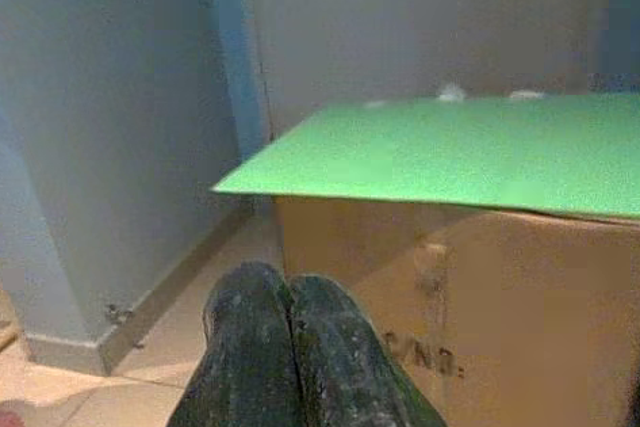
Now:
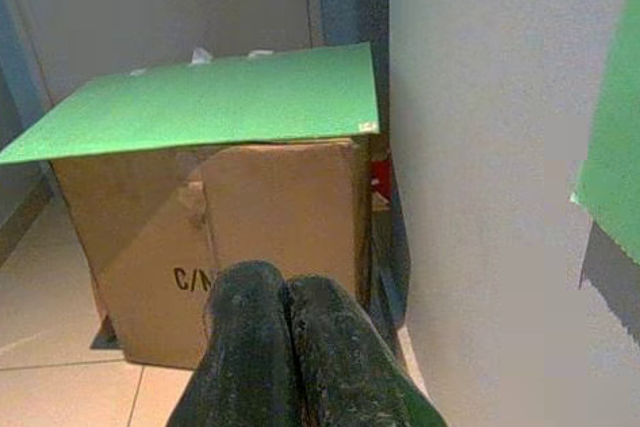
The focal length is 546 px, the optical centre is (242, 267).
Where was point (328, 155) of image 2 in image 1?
[630, 241]
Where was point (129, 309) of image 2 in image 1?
hidden
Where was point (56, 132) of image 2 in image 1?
[280, 165]
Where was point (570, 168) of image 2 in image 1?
out of view
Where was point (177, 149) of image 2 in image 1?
[423, 205]
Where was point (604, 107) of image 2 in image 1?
out of view
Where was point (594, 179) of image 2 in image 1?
out of view
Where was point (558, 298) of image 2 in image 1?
out of view
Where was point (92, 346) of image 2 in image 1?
hidden
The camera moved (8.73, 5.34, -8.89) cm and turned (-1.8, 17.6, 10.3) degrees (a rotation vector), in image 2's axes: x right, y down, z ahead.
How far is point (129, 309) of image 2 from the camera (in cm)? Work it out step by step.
Same point in image 1: hidden, so can't triangulate
Estimated depth: about 103.4 cm
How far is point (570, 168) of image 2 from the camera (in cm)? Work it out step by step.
Same point in image 1: out of view, so can't triangulate
Estimated depth: about 33.8 cm
